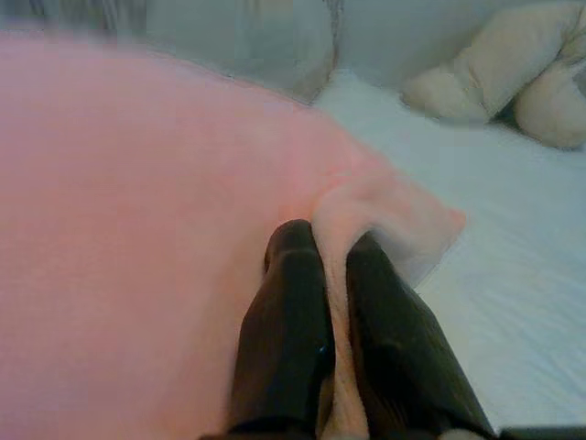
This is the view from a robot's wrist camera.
(1) What is the depth value of the spot at pixel (330, 224), in cm? No need to be exact. Return JSON.
Solution: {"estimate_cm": 8}
(2) Let me know the depth of the spot at pixel (287, 159). In cm, please. No need to be exact. Return JSON.
Solution: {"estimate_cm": 13}
(3) Find the depth of the spot at pixel (365, 187). In cm, please. No need to be exact. Return JSON.
Solution: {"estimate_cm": 11}
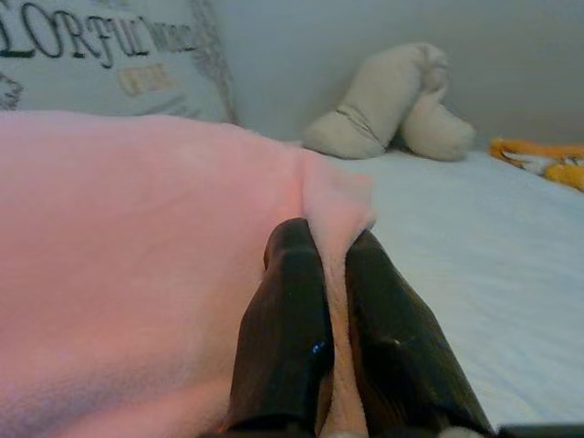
(4) What is the depth value of the spot at pixel (410, 86), in cm? No need to be exact. Return JSON.
Solution: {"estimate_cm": 98}
(5) Let me know the depth of the spot at pixel (316, 221). In cm, please. No need to be exact. Return JSON.
Solution: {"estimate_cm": 8}
(6) Find the depth of the spot at pixel (386, 150). In cm, please. No need to be exact. Return JSON.
Solution: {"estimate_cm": 108}
